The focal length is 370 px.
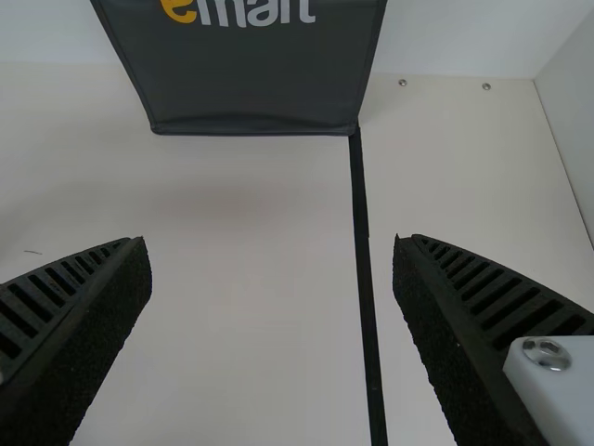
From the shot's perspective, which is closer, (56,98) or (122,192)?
(122,192)

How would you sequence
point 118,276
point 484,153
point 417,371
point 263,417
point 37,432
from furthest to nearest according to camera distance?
point 484,153 → point 417,371 → point 263,417 → point 118,276 → point 37,432

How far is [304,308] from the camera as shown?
1.406ft

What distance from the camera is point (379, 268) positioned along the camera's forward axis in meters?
0.454

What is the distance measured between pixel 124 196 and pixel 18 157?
16.9cm

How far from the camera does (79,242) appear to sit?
45.1cm

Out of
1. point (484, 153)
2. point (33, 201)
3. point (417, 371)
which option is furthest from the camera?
point (484, 153)

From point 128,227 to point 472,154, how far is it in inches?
19.33

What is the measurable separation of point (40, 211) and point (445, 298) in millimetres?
530

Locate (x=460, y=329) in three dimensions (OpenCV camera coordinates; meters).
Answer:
(0.034, 0.022, 0.075)

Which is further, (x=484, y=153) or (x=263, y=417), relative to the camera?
(x=484, y=153)

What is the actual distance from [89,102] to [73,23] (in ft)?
0.353

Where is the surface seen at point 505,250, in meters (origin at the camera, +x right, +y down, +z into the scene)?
(0.272, 0.036, 0.474)

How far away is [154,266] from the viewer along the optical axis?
442 millimetres

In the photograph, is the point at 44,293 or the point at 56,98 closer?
the point at 44,293

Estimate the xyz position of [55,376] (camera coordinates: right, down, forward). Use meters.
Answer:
(-0.046, 0.029, 0.068)

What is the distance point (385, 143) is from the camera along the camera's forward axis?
53.6cm

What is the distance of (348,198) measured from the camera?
49.4 centimetres

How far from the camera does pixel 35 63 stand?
571 millimetres

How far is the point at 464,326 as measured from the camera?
0.075 metres

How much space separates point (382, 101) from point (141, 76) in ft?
1.143

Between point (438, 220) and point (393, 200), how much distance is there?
0.064 meters

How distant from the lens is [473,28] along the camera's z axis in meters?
0.523
